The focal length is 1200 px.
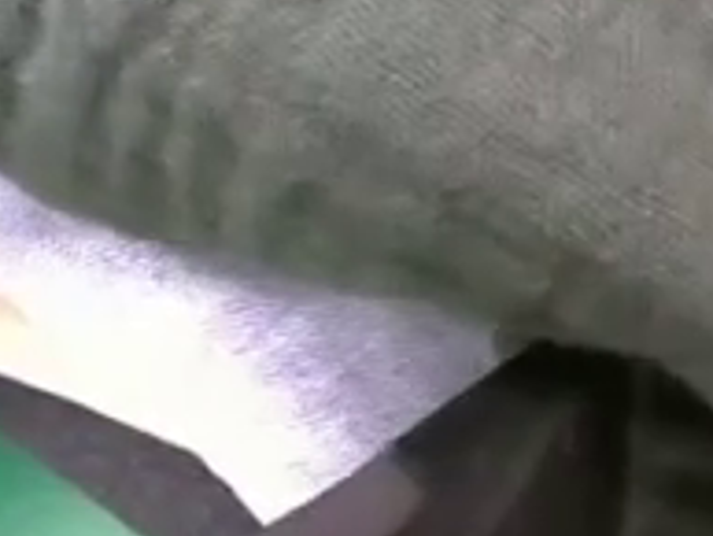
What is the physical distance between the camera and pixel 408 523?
0.222 feet

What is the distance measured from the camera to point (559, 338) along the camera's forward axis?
89 millimetres

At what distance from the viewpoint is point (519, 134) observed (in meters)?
0.08

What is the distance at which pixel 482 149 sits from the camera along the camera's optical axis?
3.23 inches

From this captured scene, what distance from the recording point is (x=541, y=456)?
74mm

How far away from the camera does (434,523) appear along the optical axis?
2.65 inches

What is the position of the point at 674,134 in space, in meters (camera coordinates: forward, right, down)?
(0.082, 0.022, -0.009)

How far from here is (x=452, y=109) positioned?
0.08 m

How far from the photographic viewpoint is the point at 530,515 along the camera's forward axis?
0.232 ft

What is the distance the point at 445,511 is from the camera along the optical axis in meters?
0.07
